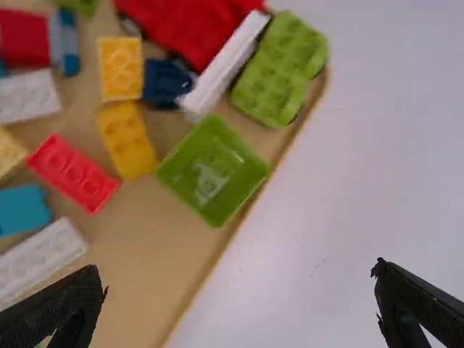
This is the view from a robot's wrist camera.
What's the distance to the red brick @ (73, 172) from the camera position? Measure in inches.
Around 8.8 in.
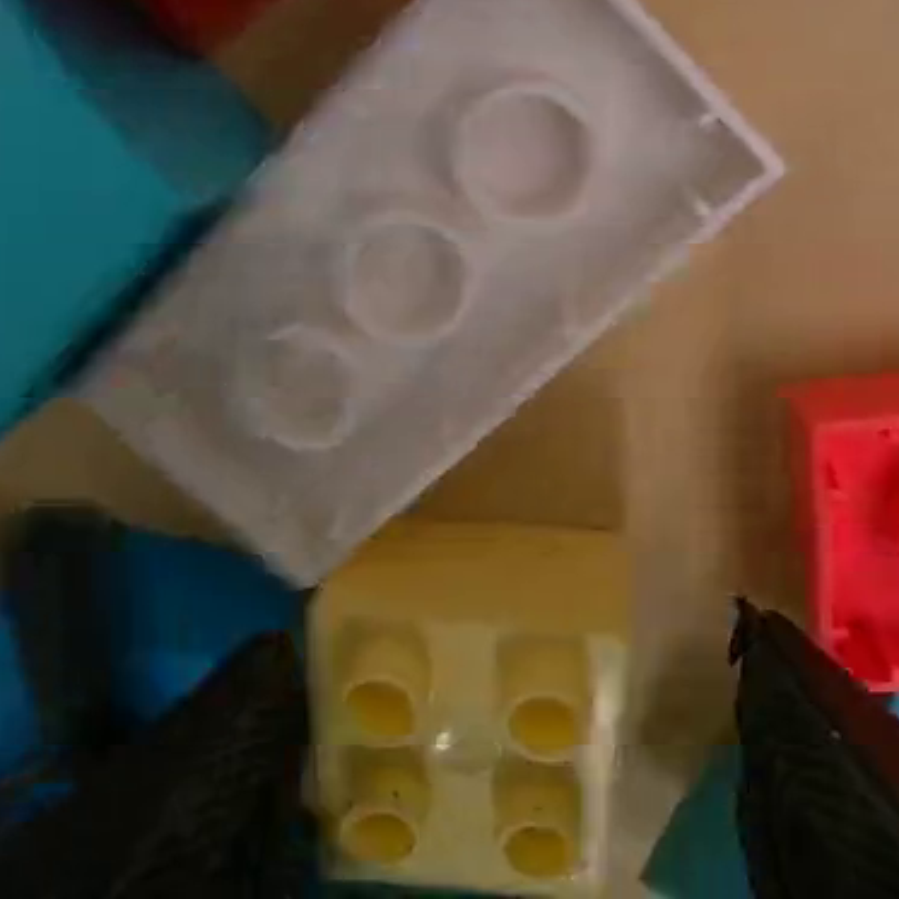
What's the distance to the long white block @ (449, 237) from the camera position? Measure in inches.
Around 3.4 in.
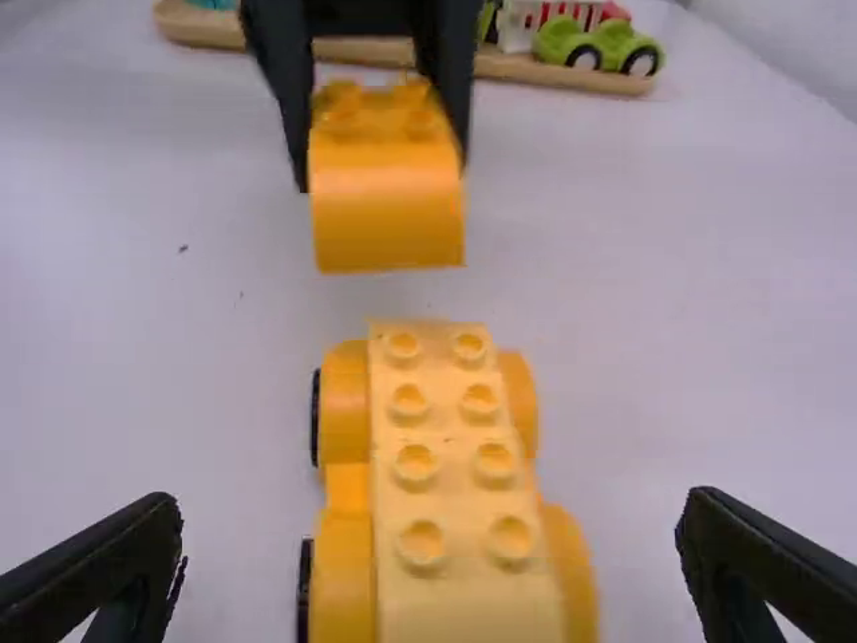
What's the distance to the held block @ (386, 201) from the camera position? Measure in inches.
Around 4.2 in.
